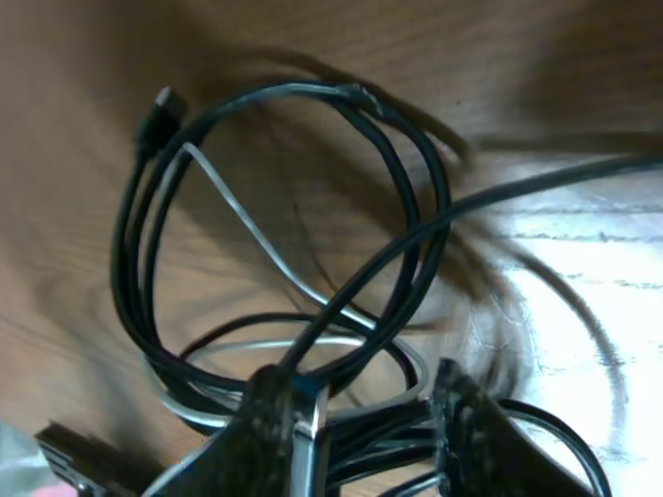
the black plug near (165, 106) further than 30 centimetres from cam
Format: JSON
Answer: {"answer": false}
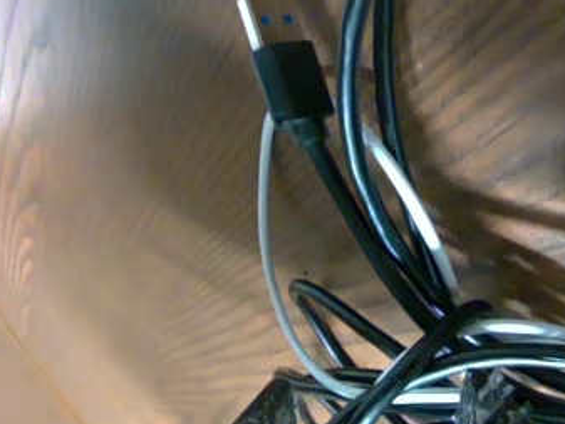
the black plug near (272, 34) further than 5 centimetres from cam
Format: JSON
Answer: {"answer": true}
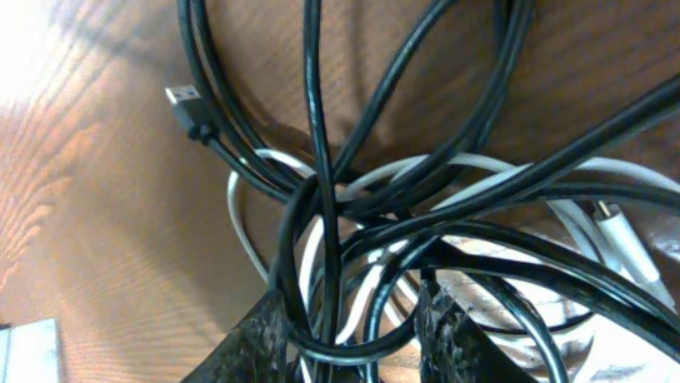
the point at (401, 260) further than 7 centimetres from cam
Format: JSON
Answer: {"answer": true}
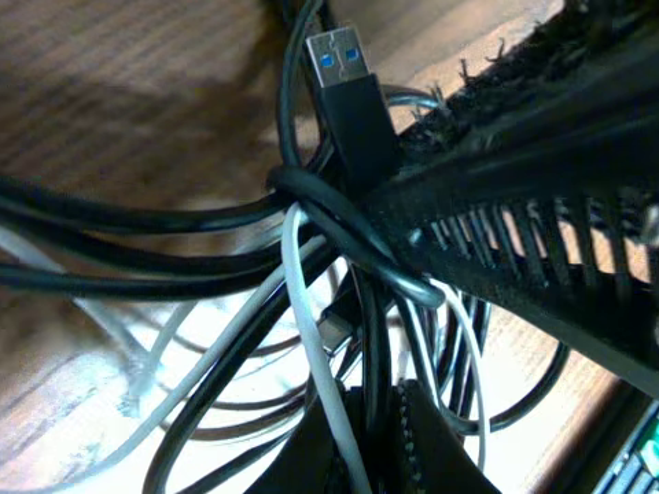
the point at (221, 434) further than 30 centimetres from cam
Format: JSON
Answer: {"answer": false}
